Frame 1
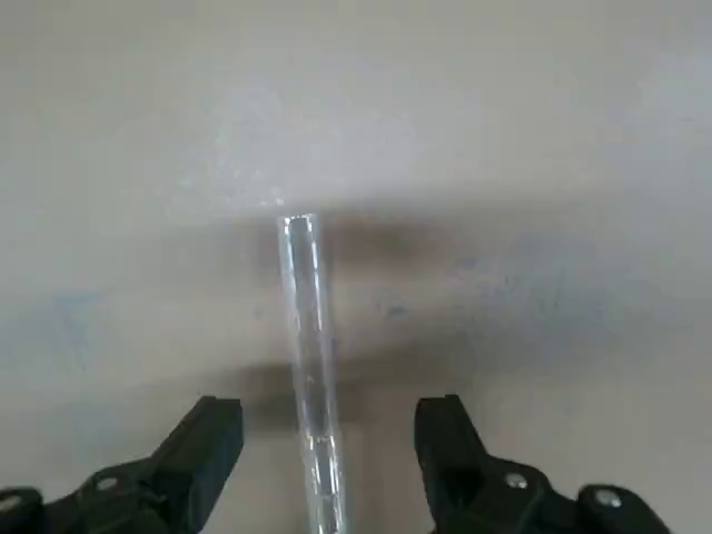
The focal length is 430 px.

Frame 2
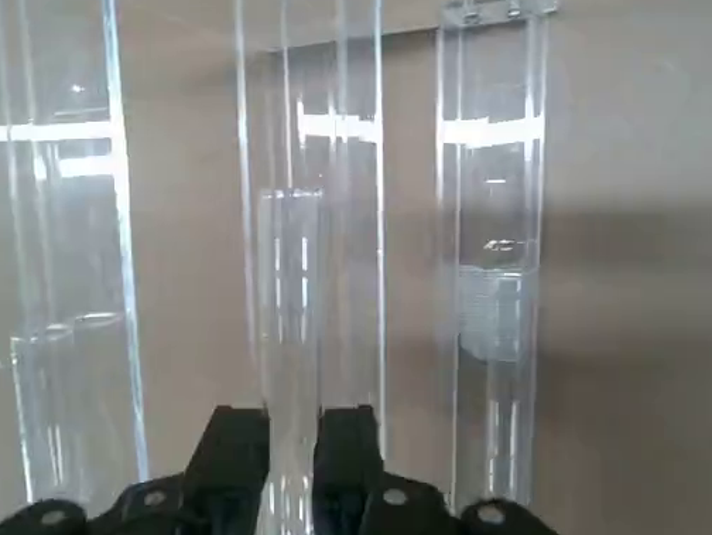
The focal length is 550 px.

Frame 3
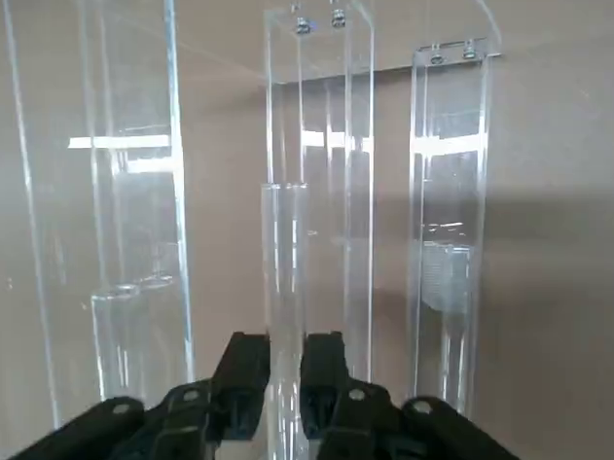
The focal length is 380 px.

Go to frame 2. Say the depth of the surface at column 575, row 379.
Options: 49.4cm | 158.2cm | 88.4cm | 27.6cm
27.6cm

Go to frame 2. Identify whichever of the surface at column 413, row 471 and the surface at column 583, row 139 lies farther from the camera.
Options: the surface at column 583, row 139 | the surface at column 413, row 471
the surface at column 413, row 471

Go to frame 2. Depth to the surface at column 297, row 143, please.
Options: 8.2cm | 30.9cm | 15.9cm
30.9cm

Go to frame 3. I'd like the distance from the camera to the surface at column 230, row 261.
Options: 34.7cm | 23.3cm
34.7cm

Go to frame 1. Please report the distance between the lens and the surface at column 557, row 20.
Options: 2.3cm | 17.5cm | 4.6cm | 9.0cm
17.5cm

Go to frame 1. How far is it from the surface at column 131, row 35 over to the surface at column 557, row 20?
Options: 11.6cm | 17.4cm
17.4cm

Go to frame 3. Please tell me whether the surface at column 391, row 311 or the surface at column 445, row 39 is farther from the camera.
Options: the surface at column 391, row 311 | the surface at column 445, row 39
the surface at column 391, row 311

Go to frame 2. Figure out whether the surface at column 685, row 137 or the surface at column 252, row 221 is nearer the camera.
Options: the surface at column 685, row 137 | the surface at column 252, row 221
the surface at column 685, row 137

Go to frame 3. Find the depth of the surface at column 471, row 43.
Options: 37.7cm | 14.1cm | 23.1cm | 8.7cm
23.1cm

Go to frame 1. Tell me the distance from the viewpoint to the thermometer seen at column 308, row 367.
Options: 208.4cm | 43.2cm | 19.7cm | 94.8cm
19.7cm

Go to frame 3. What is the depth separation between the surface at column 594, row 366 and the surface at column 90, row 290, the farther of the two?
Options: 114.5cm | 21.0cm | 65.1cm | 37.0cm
21.0cm

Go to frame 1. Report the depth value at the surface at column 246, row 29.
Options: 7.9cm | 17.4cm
17.4cm

